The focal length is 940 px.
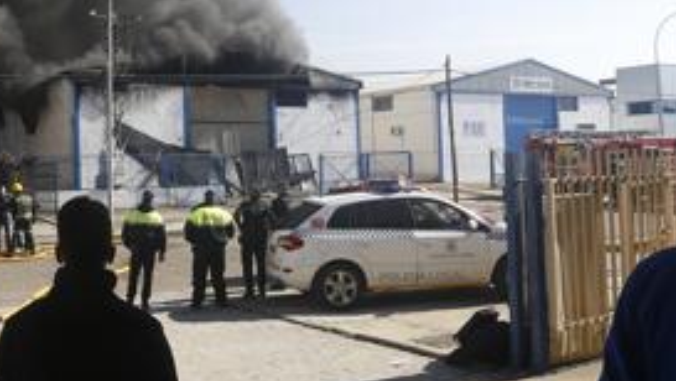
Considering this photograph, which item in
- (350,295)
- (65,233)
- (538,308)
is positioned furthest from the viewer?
(350,295)

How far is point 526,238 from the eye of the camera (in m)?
7.71

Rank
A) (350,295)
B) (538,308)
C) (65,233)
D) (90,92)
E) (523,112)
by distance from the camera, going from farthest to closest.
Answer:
(523,112), (90,92), (350,295), (538,308), (65,233)

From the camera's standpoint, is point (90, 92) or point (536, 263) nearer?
point (536, 263)

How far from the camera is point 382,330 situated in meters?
9.85

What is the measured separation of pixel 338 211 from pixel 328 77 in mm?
31514

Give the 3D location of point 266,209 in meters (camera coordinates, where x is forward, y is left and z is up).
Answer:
(12.36, 0.95, -0.24)

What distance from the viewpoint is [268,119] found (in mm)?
40693

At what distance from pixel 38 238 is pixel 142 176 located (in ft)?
38.4

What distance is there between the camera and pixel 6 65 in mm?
37533

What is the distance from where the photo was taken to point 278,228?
1177 centimetres

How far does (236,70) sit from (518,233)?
1400 inches

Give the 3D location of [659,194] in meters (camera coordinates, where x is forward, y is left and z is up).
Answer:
(8.31, -2.59, 0.00)

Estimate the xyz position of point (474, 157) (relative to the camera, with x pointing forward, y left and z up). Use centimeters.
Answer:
(5059, -687, 182)

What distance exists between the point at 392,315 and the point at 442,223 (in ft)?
4.63

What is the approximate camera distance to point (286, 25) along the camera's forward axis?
1880 inches

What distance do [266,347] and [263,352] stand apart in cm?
24

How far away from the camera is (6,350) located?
2495mm

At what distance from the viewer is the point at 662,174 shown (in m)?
8.32

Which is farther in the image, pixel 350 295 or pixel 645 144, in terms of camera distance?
pixel 350 295

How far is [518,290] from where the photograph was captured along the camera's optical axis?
7813mm

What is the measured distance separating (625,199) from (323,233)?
402 centimetres

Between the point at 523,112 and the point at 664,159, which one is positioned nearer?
the point at 664,159
